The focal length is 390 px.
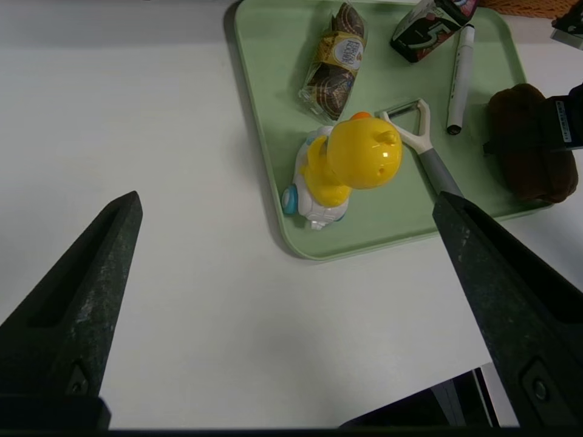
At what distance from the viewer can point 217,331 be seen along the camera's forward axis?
1.039 ft

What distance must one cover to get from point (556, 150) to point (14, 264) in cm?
52.0

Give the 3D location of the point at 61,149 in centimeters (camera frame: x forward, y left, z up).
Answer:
(29.3, 18.2, 5.5)

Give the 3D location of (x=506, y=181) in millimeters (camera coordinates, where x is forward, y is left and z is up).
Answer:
(483, -251, 44)

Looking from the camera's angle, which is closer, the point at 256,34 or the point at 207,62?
the point at 207,62

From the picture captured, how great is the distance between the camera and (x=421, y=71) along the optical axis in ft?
1.550

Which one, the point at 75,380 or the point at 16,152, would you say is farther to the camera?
the point at 16,152

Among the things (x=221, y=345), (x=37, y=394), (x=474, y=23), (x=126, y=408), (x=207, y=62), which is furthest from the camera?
(x=474, y=23)

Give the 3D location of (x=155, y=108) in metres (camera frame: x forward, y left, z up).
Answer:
(0.331, 0.119, 0.096)

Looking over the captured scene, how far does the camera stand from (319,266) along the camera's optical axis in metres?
0.367

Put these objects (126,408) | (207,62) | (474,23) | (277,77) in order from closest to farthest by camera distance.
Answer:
(126,408), (207,62), (277,77), (474,23)

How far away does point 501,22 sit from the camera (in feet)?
1.788

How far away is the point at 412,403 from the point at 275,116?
306mm

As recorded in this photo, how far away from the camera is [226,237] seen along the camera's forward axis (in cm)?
33.5

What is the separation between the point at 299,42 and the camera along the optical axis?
0.408 metres

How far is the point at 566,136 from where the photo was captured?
16.31 inches

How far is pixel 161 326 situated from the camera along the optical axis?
0.299m

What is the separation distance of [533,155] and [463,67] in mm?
129

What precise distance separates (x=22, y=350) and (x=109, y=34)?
34.0cm

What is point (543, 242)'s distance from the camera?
19.61 inches

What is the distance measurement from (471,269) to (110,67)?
32.8cm

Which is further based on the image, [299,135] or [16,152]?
[299,135]

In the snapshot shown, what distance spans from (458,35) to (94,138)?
452 mm
